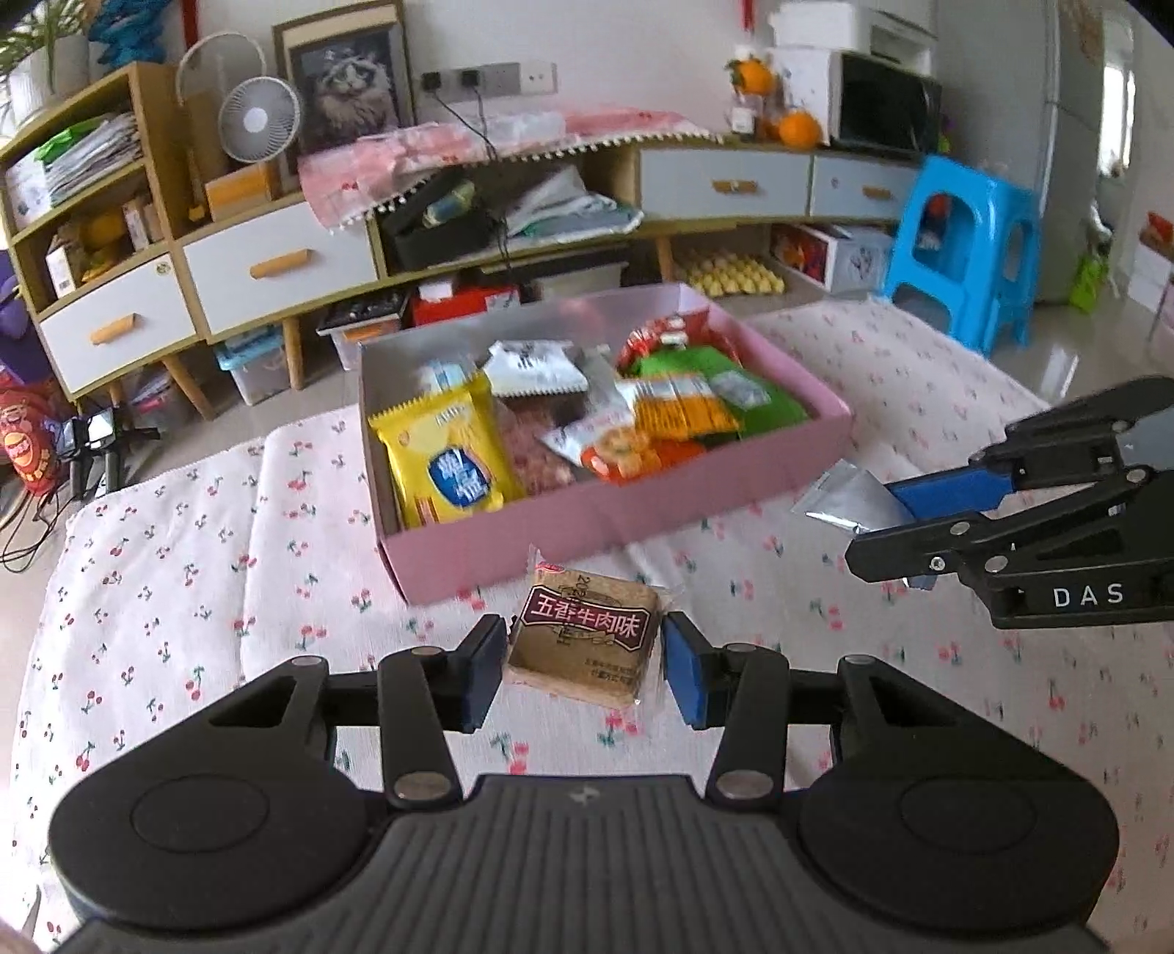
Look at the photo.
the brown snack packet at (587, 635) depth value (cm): 14.7
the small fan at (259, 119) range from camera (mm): 723
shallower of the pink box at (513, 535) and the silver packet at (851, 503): silver packet
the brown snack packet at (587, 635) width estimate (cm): 3.9
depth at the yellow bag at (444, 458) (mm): 244
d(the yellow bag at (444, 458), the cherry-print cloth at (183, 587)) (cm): 18.1
